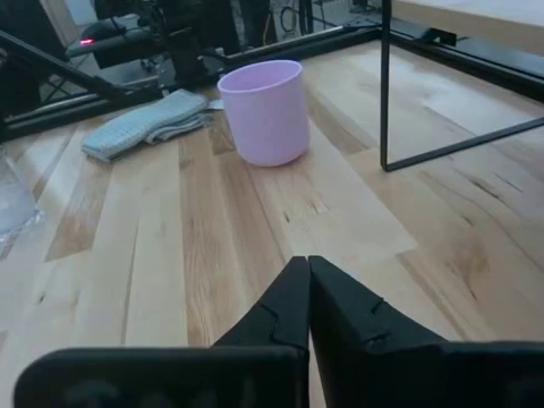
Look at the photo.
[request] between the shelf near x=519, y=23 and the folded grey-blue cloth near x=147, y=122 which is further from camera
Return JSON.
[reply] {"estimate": "folded grey-blue cloth"}
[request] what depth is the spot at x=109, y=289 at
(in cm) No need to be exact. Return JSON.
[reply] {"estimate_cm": 29}
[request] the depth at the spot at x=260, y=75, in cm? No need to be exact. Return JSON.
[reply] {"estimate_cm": 40}
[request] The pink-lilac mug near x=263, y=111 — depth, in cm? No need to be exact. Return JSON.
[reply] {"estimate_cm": 34}
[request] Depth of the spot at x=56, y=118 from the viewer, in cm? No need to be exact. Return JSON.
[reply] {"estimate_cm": 65}
